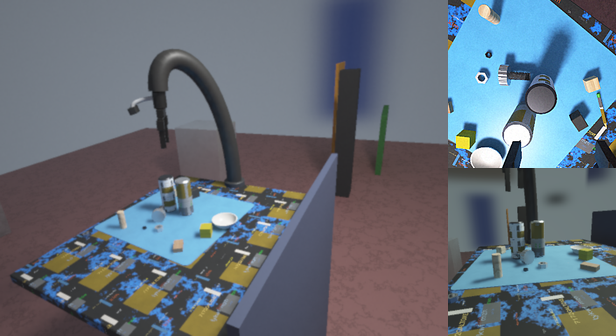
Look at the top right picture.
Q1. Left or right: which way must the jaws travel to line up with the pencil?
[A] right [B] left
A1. A

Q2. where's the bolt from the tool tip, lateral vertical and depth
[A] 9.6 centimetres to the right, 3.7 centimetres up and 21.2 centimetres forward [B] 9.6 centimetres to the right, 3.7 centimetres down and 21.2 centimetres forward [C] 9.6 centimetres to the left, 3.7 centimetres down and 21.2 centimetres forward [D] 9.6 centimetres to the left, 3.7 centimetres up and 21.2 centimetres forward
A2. D

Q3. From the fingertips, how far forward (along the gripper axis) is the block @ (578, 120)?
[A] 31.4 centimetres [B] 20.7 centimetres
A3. B

